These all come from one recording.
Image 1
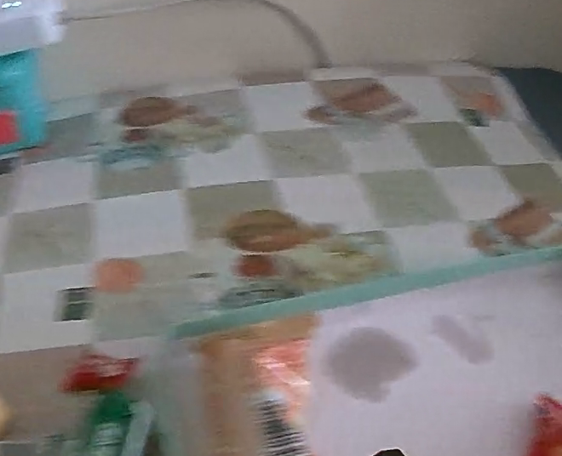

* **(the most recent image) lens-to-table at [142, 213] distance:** 14.3in.
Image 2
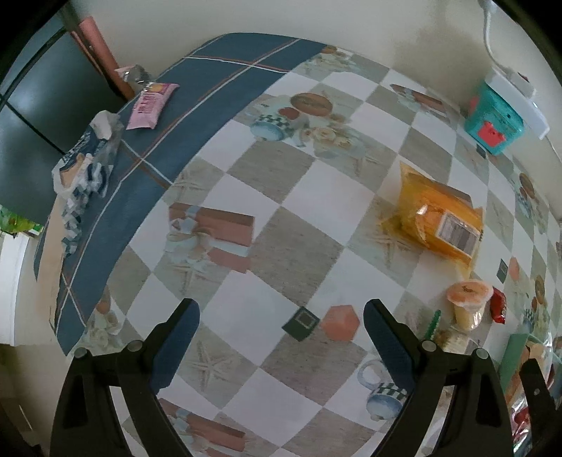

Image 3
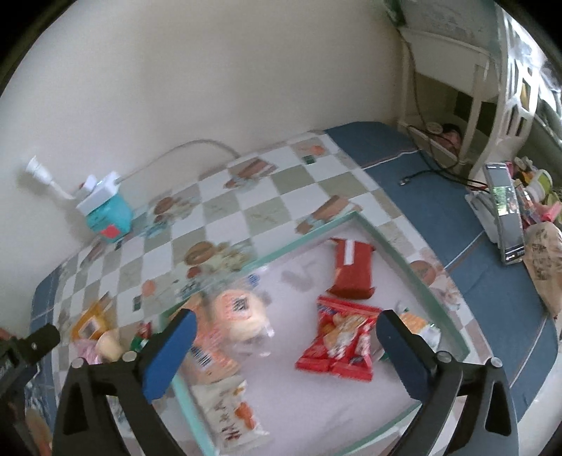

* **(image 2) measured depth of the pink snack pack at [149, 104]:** 8.5in.
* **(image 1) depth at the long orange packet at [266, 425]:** 8.9in.
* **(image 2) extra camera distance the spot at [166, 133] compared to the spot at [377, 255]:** 2.4in.
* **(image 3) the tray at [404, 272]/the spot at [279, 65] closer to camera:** The tray at [404, 272].
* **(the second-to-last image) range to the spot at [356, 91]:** 8.8in.
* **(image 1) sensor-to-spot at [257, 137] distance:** 17.1in.
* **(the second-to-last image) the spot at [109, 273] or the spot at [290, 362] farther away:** The spot at [109, 273].
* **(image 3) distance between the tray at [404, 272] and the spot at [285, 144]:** 13.3in.
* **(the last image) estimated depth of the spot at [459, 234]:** 10.0in.
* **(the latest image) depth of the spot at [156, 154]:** 13.7in.
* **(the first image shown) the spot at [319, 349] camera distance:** 11.6in.
